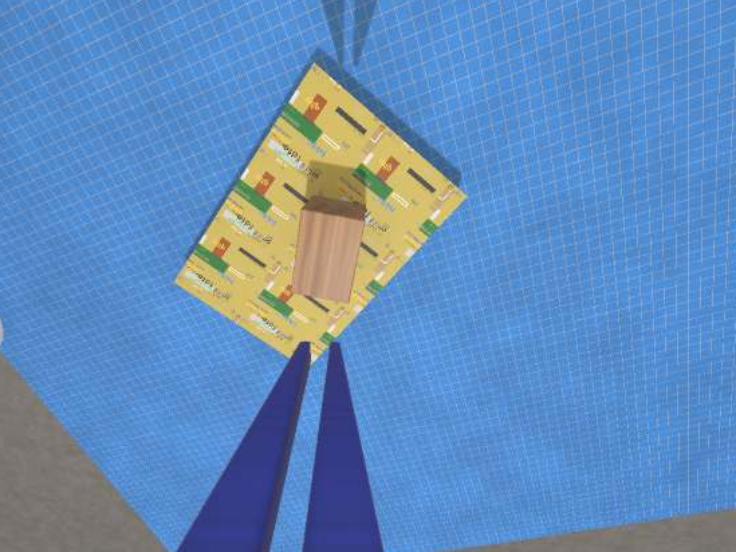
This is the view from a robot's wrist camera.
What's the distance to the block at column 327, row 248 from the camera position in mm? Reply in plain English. The z-distance from the camera to the block at column 327, row 248 is 207 millimeters.
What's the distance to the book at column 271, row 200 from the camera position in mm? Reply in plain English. The z-distance from the camera to the book at column 271, row 200 is 245 millimeters.
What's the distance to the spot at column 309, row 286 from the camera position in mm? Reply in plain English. The z-distance from the camera to the spot at column 309, row 286 is 218 millimeters.
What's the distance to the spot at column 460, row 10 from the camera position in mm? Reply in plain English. The z-distance from the camera to the spot at column 460, row 10 is 224 millimeters.
